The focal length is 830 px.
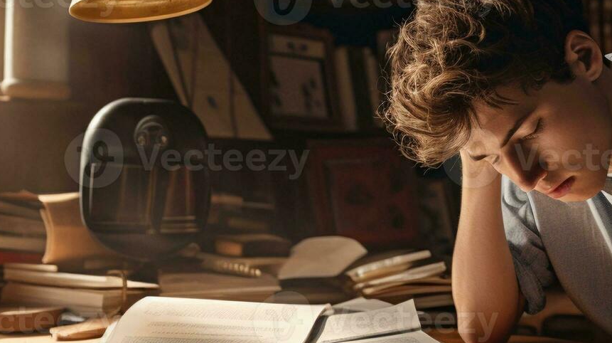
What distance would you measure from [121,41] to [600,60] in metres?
1.42

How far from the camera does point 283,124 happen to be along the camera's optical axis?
2.50 m

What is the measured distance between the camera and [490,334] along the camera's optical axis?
49.6 inches

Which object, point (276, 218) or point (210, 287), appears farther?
point (276, 218)

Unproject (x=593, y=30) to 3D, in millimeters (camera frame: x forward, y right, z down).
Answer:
(2436, 867, -429)

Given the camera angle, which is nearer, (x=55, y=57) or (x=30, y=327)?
(x=30, y=327)

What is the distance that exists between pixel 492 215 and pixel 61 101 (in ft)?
3.84

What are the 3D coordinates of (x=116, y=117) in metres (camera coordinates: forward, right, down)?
(1.60, -0.34, -0.10)

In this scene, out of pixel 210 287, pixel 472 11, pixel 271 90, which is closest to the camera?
pixel 472 11

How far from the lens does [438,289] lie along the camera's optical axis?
1.50 metres

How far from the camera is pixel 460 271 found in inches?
53.1

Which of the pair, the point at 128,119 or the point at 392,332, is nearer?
the point at 392,332

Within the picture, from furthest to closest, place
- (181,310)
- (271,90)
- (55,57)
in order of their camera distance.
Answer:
1. (271,90)
2. (55,57)
3. (181,310)

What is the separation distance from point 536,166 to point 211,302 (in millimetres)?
533

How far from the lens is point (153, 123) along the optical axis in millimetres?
1621

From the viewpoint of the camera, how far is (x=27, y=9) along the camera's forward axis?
201 centimetres

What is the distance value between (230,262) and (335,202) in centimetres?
78

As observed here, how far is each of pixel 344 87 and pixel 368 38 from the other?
336 millimetres

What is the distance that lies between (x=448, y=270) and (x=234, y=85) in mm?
912

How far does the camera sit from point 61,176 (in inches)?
83.0

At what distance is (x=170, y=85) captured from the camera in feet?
7.41

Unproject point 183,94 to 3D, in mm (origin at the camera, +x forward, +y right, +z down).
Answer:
(2191, -304, -195)

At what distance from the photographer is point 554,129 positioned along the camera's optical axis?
104 centimetres
